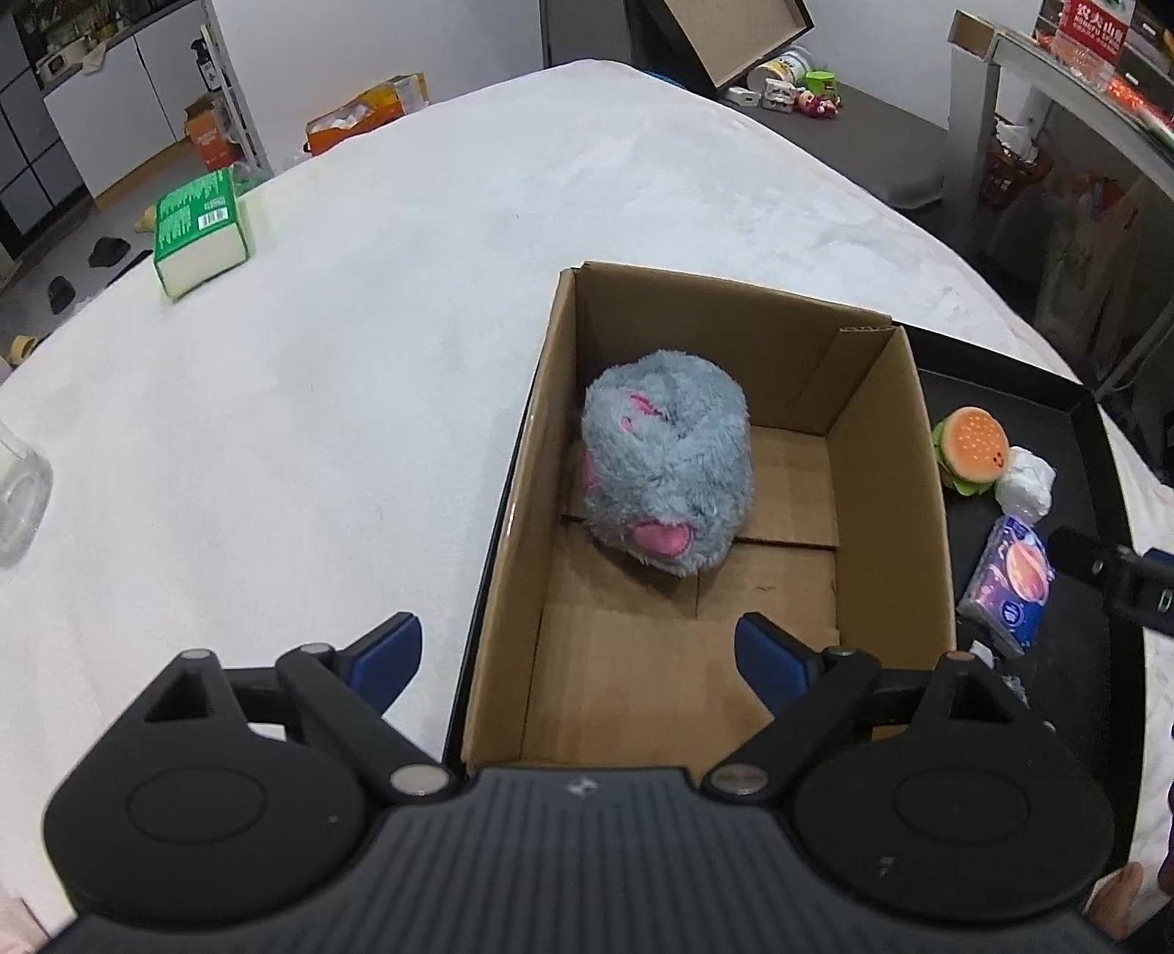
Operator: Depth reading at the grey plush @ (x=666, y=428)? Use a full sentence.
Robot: The camera is separated from the grey plush @ (x=666, y=428) by 212 millimeters.
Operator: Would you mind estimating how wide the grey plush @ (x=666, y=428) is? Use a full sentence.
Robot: A gripper closing on the grey plush @ (x=666, y=428) needs an opening of about 68 millimeters.
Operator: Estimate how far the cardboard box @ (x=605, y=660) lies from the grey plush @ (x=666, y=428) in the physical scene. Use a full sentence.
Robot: Measured in 3D, the distance from the grey plush @ (x=666, y=428) to the cardboard box @ (x=605, y=660) is 104 millimeters.
